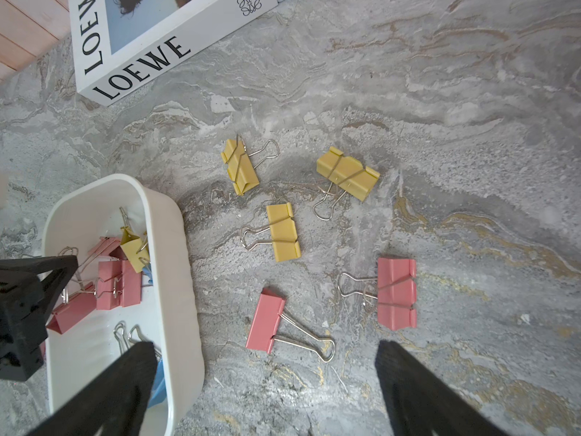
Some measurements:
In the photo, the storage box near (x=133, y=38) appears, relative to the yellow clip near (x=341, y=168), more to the left.
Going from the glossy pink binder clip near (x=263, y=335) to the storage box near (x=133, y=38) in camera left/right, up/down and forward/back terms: 15.7 cm left, 30.4 cm up and 5.7 cm forward.
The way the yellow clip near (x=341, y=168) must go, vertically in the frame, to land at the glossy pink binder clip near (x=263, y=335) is down.
